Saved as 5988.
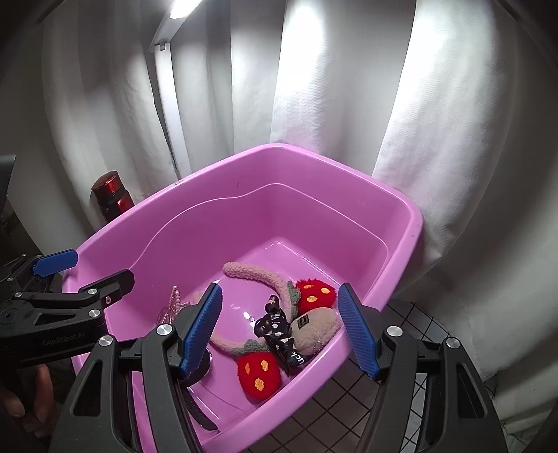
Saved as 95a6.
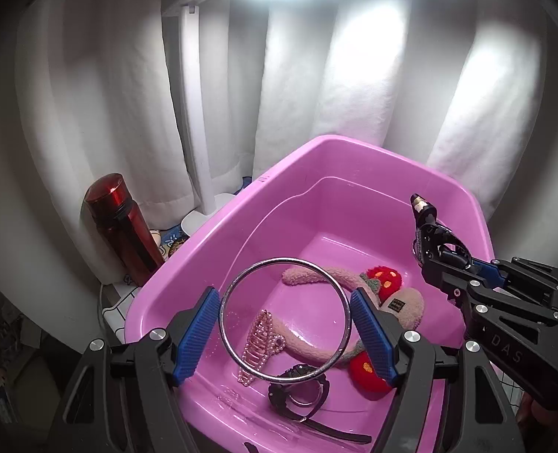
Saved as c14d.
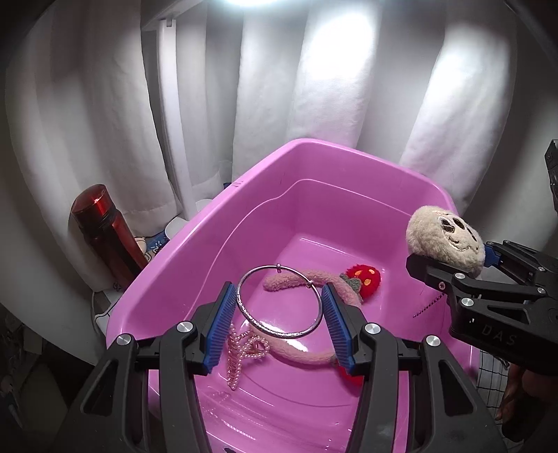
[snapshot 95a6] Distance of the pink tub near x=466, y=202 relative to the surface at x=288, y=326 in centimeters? 30.2 centimetres
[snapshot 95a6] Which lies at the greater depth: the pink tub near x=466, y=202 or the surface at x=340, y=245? the surface at x=340, y=245
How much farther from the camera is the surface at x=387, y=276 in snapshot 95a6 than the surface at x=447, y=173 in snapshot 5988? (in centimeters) 16.3 centimetres
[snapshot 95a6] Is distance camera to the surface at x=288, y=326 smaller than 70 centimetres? yes
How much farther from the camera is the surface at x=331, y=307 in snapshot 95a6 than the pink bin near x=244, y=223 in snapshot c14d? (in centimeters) 8.6 centimetres
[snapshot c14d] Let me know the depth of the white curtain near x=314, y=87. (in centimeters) 24.9 centimetres
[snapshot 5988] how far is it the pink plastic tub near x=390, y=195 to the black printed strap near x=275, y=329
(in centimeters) 21.0 centimetres
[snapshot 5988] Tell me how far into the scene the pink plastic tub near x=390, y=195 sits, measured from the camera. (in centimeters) 22.1 centimetres
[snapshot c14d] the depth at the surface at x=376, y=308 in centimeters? 30.6 centimetres
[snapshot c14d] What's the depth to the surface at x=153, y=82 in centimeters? 21.0 centimetres
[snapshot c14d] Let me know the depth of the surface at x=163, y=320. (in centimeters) 14.0 centimetres
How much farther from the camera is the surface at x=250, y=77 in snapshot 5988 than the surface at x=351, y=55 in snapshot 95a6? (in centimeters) 7.6 centimetres
